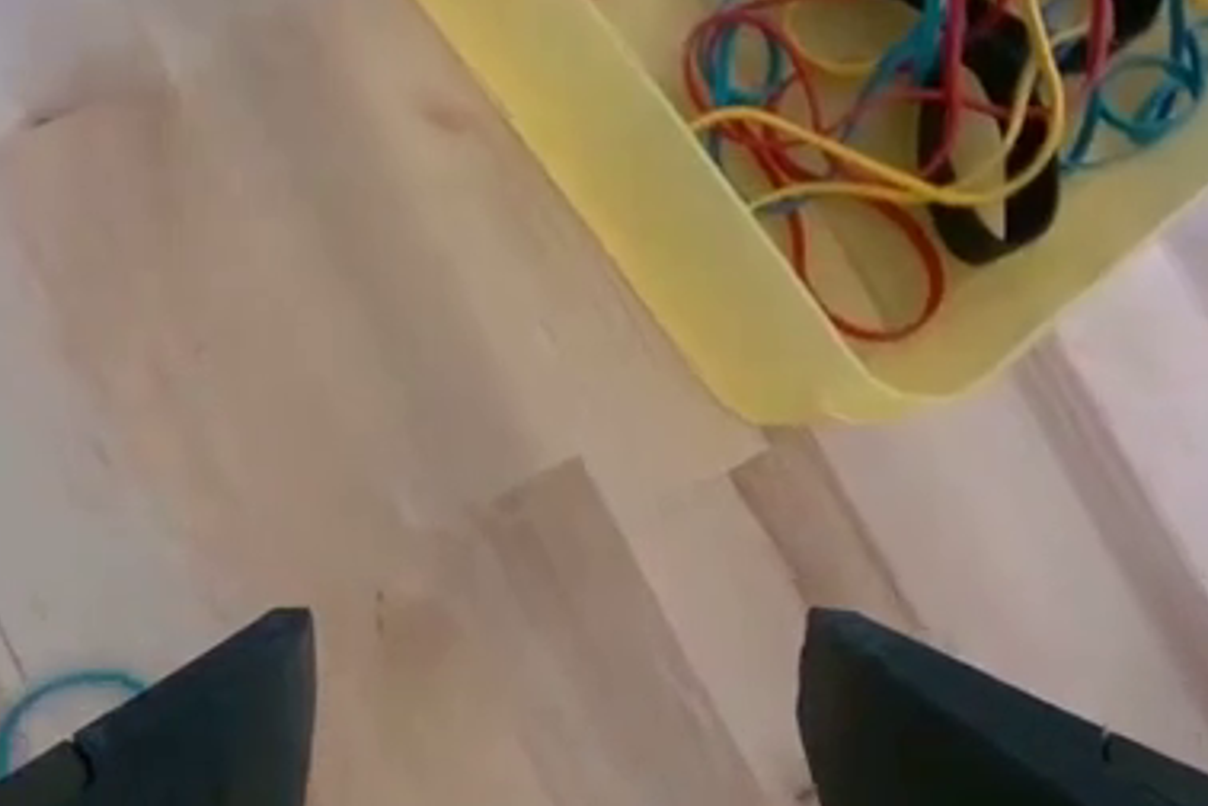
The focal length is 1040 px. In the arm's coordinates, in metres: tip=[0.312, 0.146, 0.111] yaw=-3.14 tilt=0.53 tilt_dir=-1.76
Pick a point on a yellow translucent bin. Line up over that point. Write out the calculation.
Yellow translucent bin: at (573, 62)
Spot straight below the gripper: (467, 663)
Offset right in the image ≈ 0.015 m
Offset up in the image ≈ 0.117 m
Image right, in the arm's axes = (cos(yaw), sin(yaw)) = (cos(-3.14), sin(-3.14)) = (-1.000, -0.002)
Image up, in the arm's axes = (-sin(yaw), cos(yaw)) = (0.002, -1.000)
Move = offset right · image right + offset up · image up = 0.015 · (-1.000, -0.002) + 0.117 · (0.002, -1.000) = (-0.015, -0.117) m
Target = tip + move = (0.312, 0.146) + (-0.015, -0.117) = (0.297, 0.029) m
Distance to move = √((-0.015)² + (-0.117)²) = 0.118 m
Already lined up (within 0.02 m)? 0.118 ≥ 0.02, so no
